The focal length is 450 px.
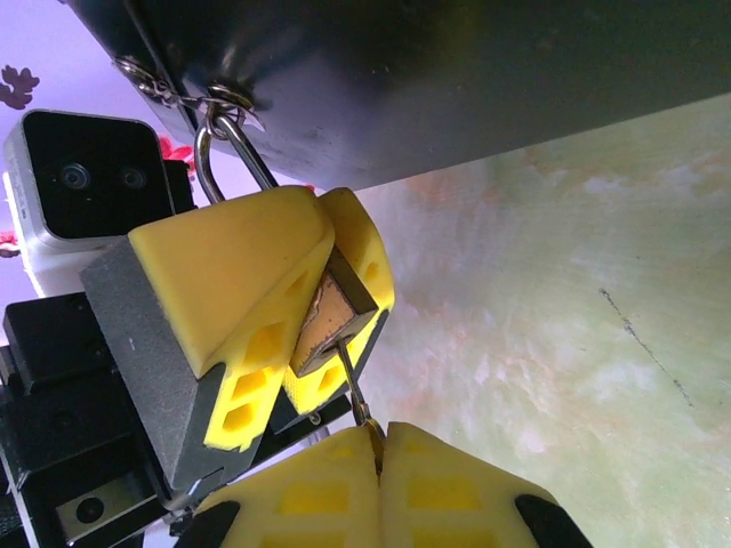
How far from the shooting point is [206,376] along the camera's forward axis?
0.275 ft

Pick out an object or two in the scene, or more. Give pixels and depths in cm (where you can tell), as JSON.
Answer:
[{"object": "thin dark key", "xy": [355, 395]}, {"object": "brass padlock", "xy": [328, 324], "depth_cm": 9.5}]

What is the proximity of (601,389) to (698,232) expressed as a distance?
51mm

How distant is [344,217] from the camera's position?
3.88 inches

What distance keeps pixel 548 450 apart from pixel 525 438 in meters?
0.013

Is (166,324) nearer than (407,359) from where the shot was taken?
Yes

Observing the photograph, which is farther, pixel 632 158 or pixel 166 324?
pixel 632 158

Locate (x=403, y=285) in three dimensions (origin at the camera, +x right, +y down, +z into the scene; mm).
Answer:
(22, 7, 282)

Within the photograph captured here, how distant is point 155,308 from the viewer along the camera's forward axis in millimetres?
88

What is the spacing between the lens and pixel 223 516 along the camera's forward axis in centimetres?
6.0

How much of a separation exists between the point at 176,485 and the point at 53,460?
0.112 feet

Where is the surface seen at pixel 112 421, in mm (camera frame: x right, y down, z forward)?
(-68, 39, 117)

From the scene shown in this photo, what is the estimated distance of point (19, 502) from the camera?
0.106 metres

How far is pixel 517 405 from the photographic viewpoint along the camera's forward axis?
6.50 inches

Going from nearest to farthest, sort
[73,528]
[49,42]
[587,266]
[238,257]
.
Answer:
[238,257], [73,528], [587,266], [49,42]

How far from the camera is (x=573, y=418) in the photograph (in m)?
0.137

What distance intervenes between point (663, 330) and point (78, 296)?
15.8 centimetres

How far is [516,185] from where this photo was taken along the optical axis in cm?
16.8
